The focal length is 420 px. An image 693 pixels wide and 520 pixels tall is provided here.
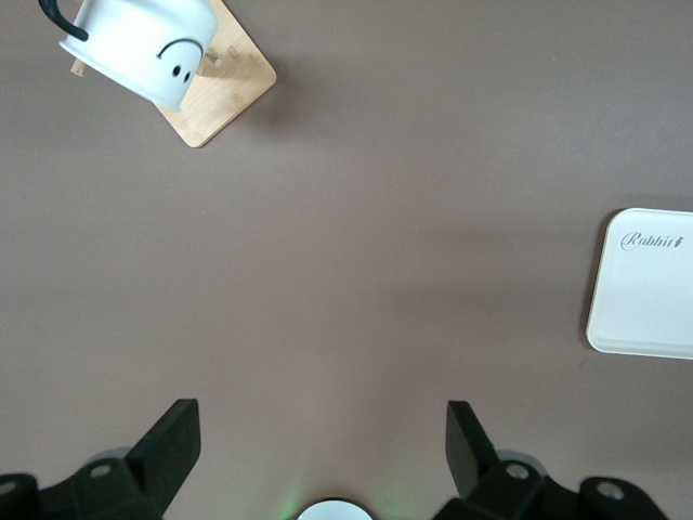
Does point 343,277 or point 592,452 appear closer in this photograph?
point 343,277

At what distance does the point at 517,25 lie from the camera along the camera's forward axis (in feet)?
1.832

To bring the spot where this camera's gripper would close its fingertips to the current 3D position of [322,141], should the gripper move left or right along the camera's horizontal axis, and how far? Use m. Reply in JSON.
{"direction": "left", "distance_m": 0.029}

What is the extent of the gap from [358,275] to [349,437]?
274 mm

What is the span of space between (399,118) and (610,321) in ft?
1.436

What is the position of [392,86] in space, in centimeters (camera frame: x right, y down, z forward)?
(5.9, -24.7, 57.8)

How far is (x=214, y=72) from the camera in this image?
1.874 feet

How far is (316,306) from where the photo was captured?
0.646 m

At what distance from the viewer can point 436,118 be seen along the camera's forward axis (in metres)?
0.585

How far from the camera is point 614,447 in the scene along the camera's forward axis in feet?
2.239

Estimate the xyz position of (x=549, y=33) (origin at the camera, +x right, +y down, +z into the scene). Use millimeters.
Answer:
(268, -311, 559)

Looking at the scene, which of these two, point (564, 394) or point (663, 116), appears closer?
point (663, 116)

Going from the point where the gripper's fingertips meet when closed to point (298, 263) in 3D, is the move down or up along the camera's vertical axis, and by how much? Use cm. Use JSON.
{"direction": "up", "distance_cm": 6.3}

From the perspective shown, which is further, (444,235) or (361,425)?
(361,425)

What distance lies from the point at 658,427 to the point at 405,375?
42.1 cm

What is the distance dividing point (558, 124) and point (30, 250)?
31.61 inches

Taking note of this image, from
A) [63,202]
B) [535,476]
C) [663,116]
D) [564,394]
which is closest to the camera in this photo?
[535,476]

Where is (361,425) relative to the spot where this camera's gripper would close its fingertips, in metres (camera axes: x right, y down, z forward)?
(0.029, 0.200, 0.521)

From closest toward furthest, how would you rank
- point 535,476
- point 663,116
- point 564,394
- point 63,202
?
point 535,476 → point 663,116 → point 63,202 → point 564,394

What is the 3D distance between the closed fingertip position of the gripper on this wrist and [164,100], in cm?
29.9

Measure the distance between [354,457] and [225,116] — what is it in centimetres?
57.1

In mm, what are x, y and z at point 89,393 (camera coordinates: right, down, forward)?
(-430, 213, 686)

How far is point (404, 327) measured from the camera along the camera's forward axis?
2.131ft

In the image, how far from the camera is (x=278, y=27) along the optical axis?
0.566 metres

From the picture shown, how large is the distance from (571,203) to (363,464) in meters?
0.526

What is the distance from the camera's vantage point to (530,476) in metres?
0.102

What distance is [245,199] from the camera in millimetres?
615
